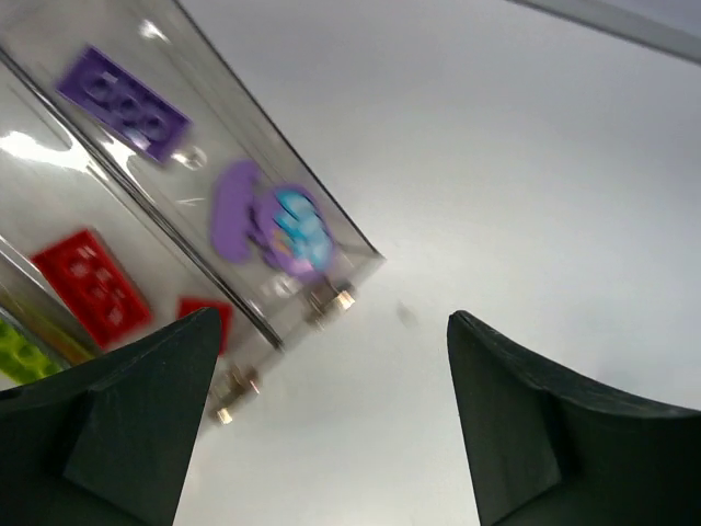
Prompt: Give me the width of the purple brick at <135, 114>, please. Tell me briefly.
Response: Close to 0.030 meters.

